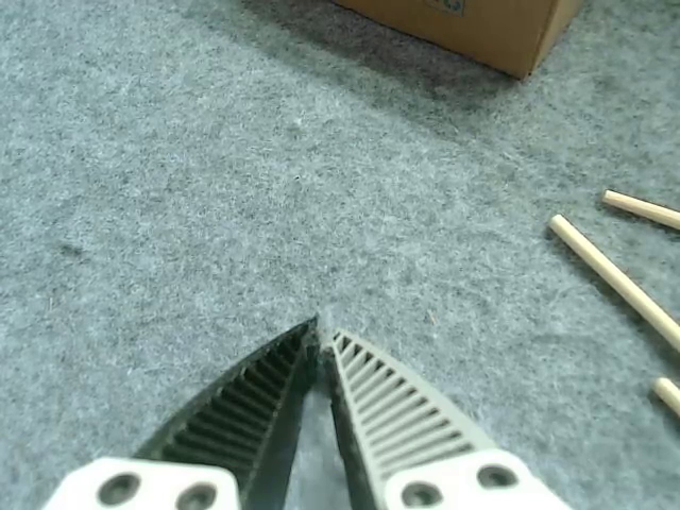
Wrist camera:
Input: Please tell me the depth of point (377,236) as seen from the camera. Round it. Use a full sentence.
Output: Point (377,236) appears at a camera distance of 18 centimeters.
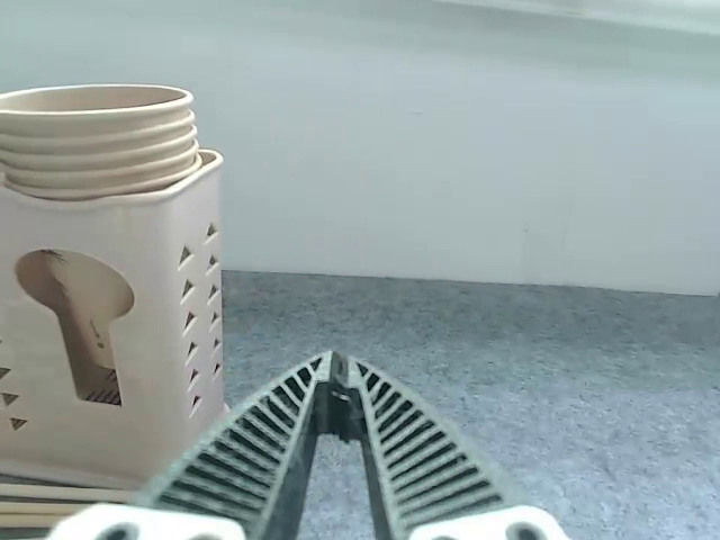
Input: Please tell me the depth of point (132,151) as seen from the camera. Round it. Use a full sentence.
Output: Point (132,151) appears at a camera distance of 18 centimeters.
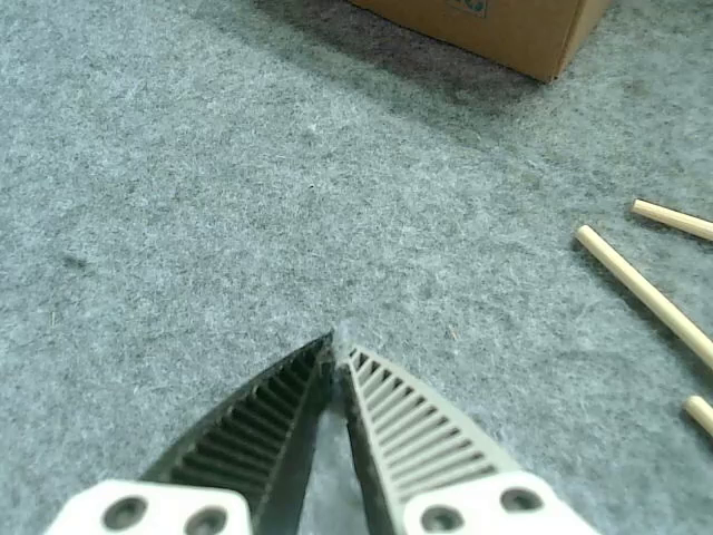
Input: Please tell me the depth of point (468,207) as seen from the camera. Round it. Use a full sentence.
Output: Point (468,207) appears at a camera distance of 19 centimeters.
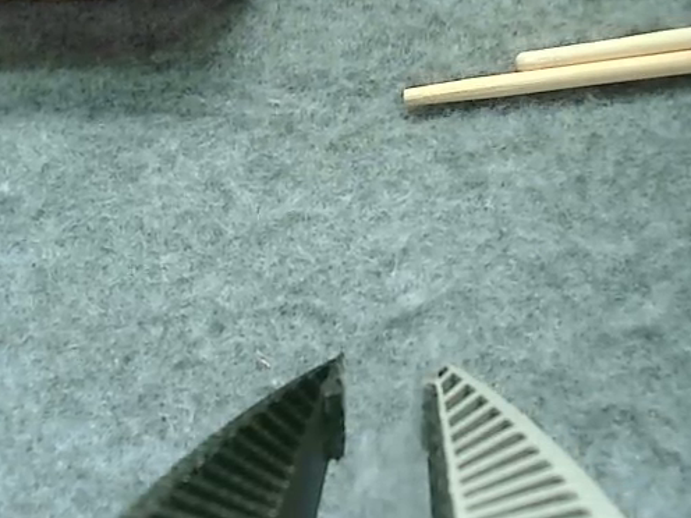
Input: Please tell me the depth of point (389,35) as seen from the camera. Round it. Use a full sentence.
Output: Point (389,35) appears at a camera distance of 18 centimeters.
